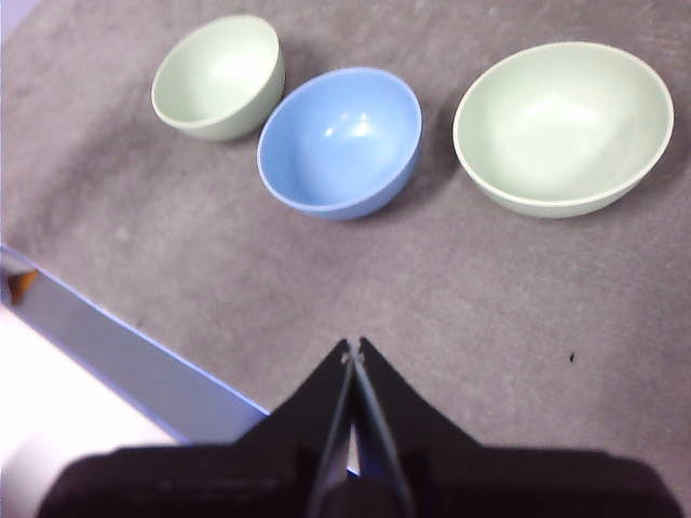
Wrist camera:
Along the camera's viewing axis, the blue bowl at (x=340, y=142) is 444 mm out.
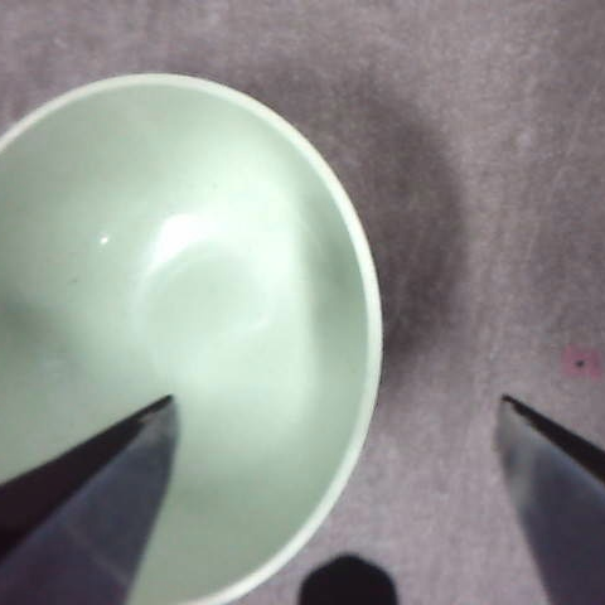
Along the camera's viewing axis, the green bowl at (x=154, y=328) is 208 mm out.
